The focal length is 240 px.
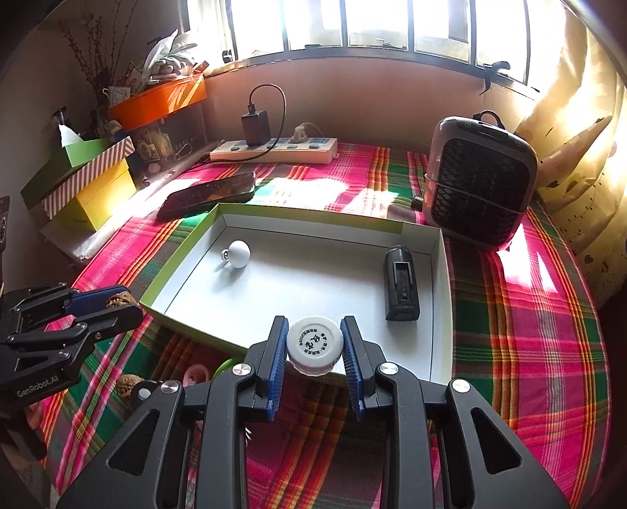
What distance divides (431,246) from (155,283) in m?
0.261

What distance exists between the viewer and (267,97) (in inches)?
18.78

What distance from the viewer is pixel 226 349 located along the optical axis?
0.154 m

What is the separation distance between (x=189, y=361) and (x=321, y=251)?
0.524 feet

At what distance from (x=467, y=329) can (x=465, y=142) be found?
16.7 cm

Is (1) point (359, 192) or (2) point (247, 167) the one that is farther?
(2) point (247, 167)

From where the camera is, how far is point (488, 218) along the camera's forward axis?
0.191 m

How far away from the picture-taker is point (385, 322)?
7.14 inches

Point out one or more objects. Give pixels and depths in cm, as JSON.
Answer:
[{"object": "white-capped jar", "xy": [314, 345], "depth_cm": 10.5}, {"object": "box", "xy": [439, 274], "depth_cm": 18.2}]

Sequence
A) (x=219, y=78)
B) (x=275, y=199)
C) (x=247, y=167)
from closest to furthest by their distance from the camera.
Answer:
(x=275, y=199), (x=247, y=167), (x=219, y=78)

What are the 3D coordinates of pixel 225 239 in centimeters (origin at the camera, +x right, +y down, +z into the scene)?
(-9.9, -2.7, 26.6)

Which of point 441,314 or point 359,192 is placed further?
point 359,192

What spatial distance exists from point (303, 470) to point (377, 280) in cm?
16.6

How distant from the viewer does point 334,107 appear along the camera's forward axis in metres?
0.453

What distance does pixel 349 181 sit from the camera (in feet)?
1.114

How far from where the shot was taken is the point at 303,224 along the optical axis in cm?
24.6

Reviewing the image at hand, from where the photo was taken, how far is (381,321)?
0.183 m

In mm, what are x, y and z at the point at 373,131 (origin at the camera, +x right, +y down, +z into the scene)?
(136, -289, 463)
